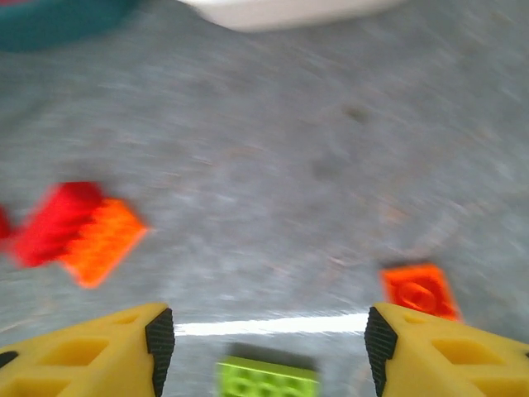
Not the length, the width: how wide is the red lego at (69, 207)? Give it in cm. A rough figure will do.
Approximately 3 centimeters.

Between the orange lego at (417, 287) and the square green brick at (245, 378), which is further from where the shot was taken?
The square green brick.

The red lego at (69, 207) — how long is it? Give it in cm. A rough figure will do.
Approximately 7 centimeters.

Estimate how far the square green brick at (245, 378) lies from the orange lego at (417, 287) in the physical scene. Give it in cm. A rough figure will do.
Approximately 12 centimeters.

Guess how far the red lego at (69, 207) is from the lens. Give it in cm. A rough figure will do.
Approximately 20 centimeters.

